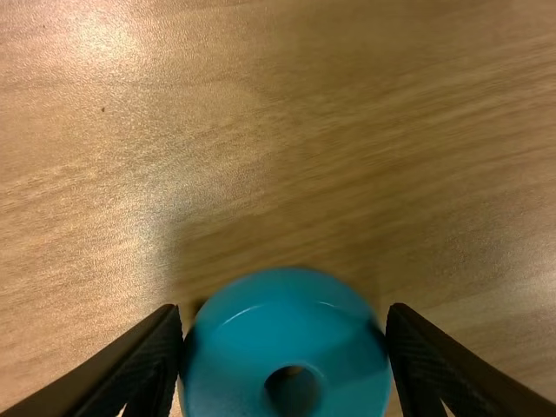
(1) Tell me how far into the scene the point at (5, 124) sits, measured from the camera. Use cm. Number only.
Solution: 9.3
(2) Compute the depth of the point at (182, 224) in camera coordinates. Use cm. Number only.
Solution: 10.2
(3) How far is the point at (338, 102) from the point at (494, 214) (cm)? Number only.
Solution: 6.2
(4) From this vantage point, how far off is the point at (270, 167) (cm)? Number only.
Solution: 10.1
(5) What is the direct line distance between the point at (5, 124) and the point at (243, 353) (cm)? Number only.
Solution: 9.0
